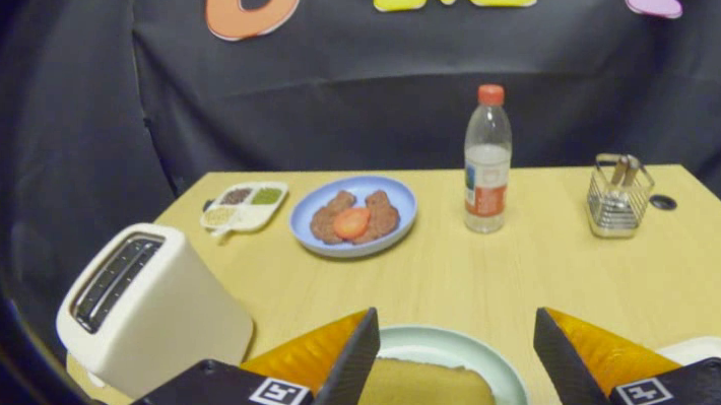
What's the camera depth reading for the tomato slice located at <353, 216> in cm? Round it. Digits only. 51
Please tell me the depth of the small divided sauce dish located at <245, 205> as seen from the camera. Use cm. Round it. Digits only. 61
Relative to the camera, is point <644, 388> nearer than the white tray located at <701, 352>? Yes.
For my depth test, please say which of the pale green plate located at <502, 381> and point <646, 215> is the farther object. point <646, 215>
Point <494, 104> — depth in cm? Round it. Digits only. 35
In three-dimensional space, how far apart are the small divided sauce dish located at <245, 205> and the white tray located at <701, 352> in cm? Round it. Digits only. 73
What depth does the camera see point <198, 273> at in cm? Round it. Digits only. 28
What's the camera depth reading for point <384, 254> in cm? Round it. Digits only. 46
